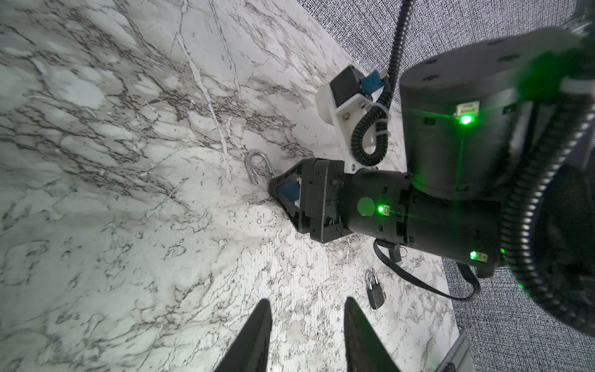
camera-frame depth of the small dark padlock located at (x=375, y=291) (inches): 13
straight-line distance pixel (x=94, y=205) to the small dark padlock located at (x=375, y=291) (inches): 14
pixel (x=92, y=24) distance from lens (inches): 7
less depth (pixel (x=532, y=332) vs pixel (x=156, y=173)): pixel (x=156, y=173)
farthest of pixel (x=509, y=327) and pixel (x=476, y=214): pixel (x=509, y=327)
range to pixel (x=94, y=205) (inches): 6
